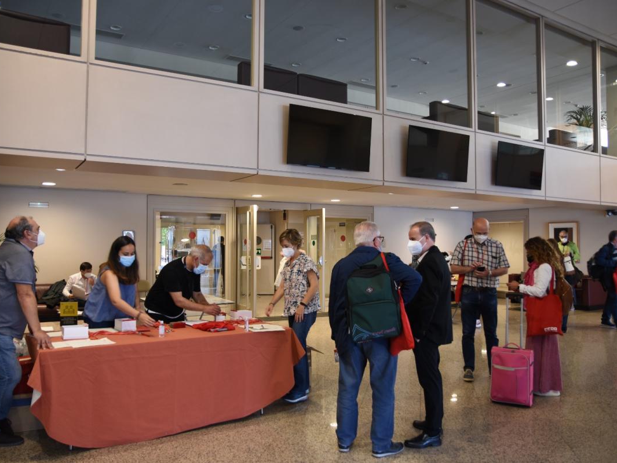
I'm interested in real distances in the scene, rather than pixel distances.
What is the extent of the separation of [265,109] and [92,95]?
1.80 metres

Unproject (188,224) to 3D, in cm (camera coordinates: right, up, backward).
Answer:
(-249, 15, -1050)

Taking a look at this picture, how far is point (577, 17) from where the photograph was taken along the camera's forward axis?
8515 millimetres

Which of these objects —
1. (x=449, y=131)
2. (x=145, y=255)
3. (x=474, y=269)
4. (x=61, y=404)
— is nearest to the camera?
(x=61, y=404)

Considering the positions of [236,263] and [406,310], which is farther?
[236,263]

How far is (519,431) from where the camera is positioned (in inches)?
162

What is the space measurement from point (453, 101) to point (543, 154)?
6.84 ft

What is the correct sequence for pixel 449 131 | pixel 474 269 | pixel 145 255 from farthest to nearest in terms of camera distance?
pixel 145 255 > pixel 449 131 > pixel 474 269

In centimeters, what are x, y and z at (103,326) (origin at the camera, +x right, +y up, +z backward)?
(-180, -83, -444)

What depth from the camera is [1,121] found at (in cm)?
424

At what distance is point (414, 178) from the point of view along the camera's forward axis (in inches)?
269

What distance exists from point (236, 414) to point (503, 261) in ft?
10.5

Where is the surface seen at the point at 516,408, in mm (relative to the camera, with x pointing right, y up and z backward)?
(1907, -1626, -4684)

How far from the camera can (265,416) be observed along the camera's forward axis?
441 cm

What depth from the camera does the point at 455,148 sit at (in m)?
7.24

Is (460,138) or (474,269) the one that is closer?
(474,269)

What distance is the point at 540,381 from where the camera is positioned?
499 cm

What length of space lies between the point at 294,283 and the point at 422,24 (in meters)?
5.00

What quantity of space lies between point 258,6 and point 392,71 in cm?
240

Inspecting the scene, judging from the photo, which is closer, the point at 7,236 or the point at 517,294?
the point at 7,236

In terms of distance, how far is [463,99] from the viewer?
7.73 m

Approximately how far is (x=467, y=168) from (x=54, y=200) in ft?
23.2

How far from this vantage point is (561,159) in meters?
9.04
